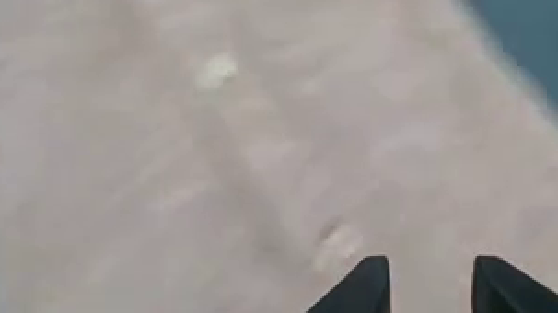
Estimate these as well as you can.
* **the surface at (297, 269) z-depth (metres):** 0.27
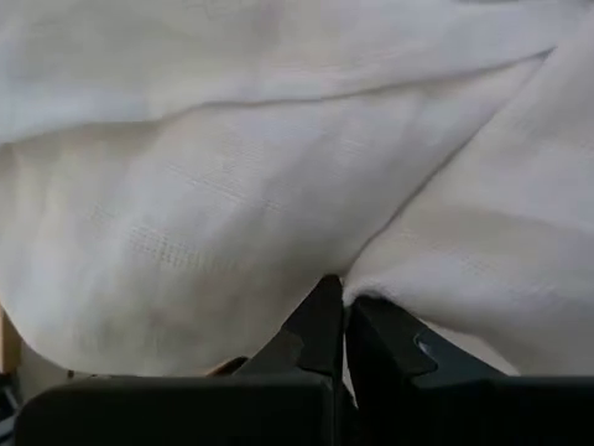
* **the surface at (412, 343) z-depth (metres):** 0.07
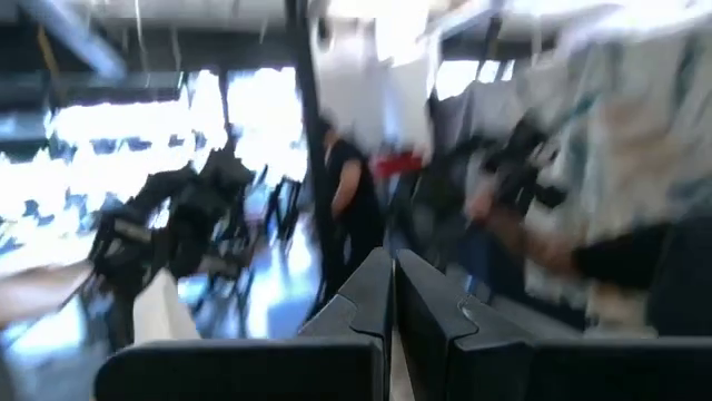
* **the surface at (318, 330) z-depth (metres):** 0.06
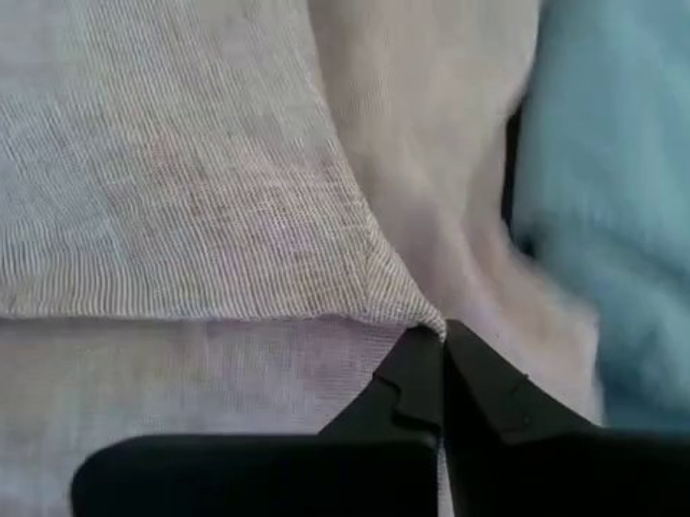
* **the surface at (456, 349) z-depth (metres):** 0.08
